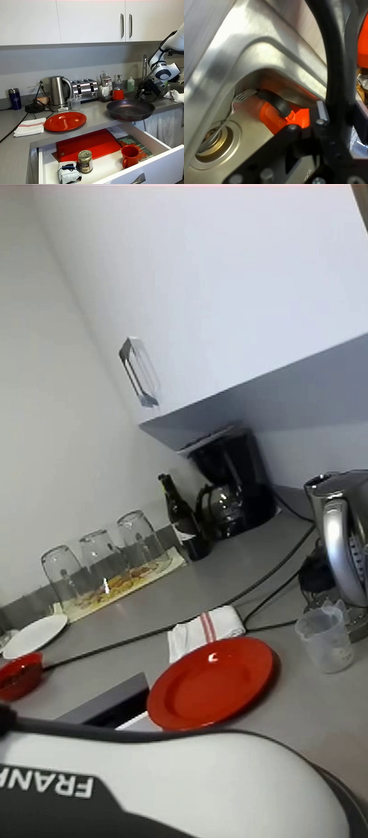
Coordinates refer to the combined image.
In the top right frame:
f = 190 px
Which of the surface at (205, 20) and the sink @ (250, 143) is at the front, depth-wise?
surface at (205, 20)
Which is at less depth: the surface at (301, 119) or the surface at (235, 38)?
surface at (235, 38)
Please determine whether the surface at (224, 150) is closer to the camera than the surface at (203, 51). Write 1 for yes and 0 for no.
0
